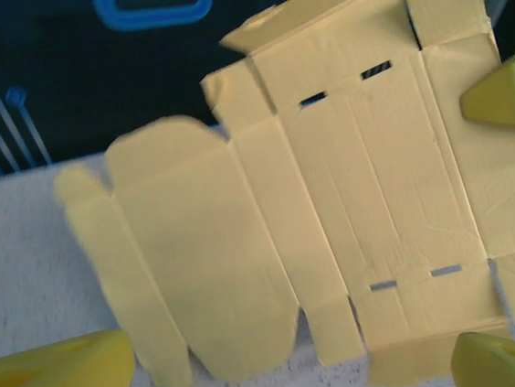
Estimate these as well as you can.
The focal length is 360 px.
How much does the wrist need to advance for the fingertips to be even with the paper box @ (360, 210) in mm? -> Approximately 148 millimetres.
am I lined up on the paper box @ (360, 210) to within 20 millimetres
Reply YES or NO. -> NO.
